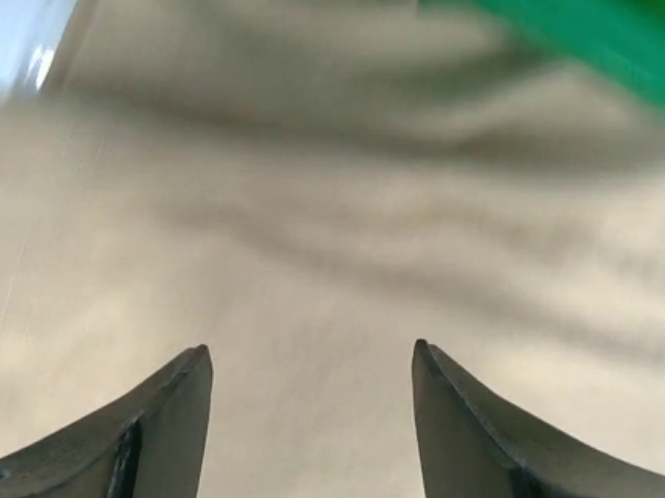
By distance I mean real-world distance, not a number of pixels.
Please estimate how far pixel (x=341, y=219) lies from pixel (x=577, y=184). 0.079 m
What is the distance between the camera and pixel (x=316, y=124)? 0.175 m
Which one is closer to the lens, pixel (x=10, y=58) or pixel (x=341, y=219), in this image? pixel (x=10, y=58)
Range to pixel (x=280, y=79)? 0.169 m
